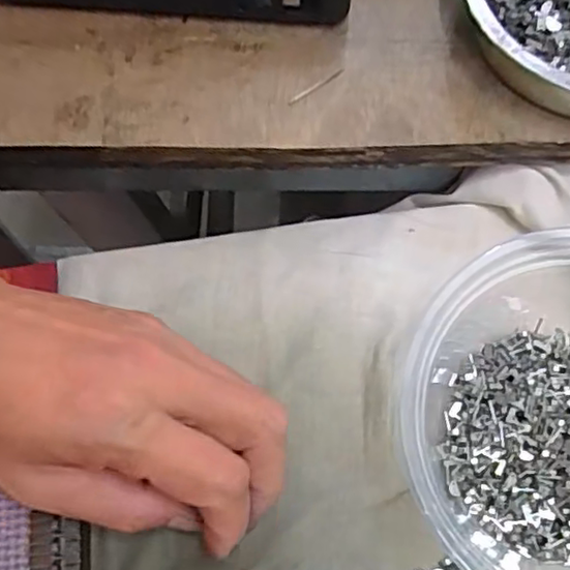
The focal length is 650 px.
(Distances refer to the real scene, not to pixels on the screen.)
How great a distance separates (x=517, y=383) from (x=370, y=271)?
78 millimetres

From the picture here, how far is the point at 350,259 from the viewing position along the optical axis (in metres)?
0.286

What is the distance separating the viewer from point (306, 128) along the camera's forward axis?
28.3 cm

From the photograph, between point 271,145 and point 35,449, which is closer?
point 35,449

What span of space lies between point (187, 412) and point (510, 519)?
12.9cm

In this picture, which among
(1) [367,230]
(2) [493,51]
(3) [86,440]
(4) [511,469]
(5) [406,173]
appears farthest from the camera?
(5) [406,173]

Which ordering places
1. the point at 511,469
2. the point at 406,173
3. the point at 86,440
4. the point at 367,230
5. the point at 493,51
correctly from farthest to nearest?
1. the point at 406,173
2. the point at 367,230
3. the point at 493,51
4. the point at 511,469
5. the point at 86,440

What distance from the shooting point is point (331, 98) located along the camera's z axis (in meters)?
0.289

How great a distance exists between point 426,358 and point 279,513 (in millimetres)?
85

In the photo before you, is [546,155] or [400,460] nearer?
[400,460]

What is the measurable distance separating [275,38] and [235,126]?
0.162 feet

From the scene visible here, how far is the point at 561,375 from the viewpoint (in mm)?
244

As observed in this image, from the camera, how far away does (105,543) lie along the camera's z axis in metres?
0.237

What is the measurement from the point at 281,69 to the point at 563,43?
116 millimetres

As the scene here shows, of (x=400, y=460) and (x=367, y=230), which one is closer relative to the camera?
(x=400, y=460)

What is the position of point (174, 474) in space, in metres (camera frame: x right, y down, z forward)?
(-0.032, 0.055, 0.189)

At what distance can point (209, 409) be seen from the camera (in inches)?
7.93

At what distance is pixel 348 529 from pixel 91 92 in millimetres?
207

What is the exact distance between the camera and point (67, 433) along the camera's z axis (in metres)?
0.184

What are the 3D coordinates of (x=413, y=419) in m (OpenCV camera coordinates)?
(0.051, 0.053, 0.249)

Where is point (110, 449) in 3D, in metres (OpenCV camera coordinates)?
(-0.048, 0.046, 0.183)

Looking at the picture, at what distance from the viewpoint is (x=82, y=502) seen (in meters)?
0.209

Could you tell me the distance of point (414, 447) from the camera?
0.799 ft
